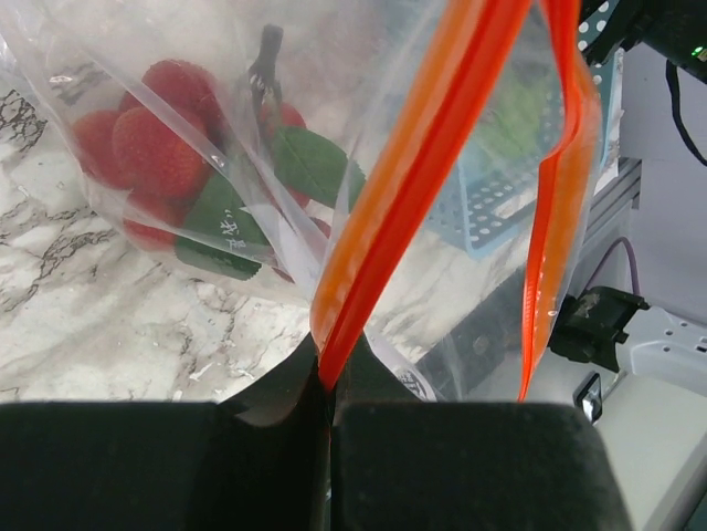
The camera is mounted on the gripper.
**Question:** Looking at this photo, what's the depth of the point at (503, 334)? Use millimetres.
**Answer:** About 594mm

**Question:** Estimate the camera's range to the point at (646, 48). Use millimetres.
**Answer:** About 554mm

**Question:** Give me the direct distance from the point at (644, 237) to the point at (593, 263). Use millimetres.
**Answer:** About 124mm

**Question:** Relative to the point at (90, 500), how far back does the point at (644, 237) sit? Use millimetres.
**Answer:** About 699mm

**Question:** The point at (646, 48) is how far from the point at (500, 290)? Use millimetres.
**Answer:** About 366mm

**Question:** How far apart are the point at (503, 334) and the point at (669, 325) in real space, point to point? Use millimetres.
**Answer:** About 196mm

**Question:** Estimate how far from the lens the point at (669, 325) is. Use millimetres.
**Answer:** About 446mm

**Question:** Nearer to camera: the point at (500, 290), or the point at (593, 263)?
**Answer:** The point at (500, 290)

